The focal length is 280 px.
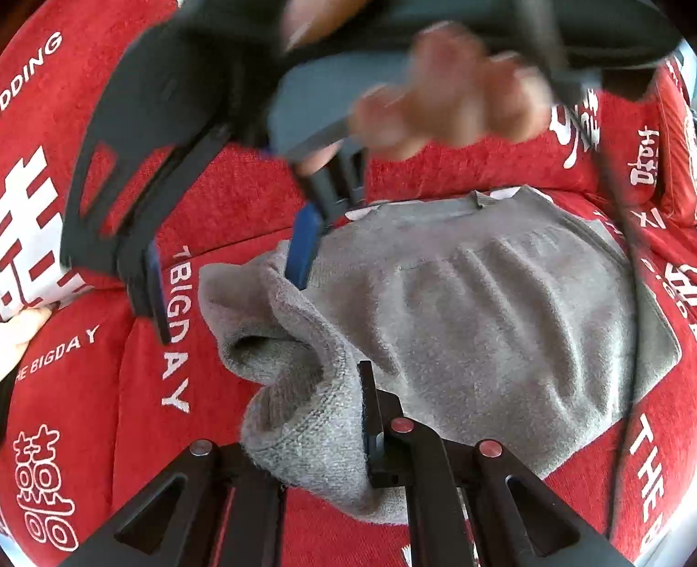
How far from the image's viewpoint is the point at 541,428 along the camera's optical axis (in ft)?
0.44

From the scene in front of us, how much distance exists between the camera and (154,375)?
0.23 metres

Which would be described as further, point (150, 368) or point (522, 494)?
point (150, 368)

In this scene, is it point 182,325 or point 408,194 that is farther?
point 408,194

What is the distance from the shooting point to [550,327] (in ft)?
0.58

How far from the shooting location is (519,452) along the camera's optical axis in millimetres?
133

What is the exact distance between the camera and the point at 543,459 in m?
0.12

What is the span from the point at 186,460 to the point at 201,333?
0.724 feet

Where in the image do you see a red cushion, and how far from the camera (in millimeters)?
(199, 201), 271 millimeters

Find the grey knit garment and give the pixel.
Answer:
(473,314)

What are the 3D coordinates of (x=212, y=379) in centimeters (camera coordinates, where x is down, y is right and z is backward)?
(8.4, -12.1, -22.1)

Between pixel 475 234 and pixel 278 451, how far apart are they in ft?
0.94

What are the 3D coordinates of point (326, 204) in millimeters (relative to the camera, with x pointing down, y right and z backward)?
(-38, -11, -134)

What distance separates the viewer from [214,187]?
26.4cm

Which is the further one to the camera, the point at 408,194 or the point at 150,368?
the point at 408,194

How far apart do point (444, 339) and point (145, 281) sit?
0.19 m

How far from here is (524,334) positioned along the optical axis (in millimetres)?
184

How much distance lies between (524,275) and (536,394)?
0.11m

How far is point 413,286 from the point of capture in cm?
22.9
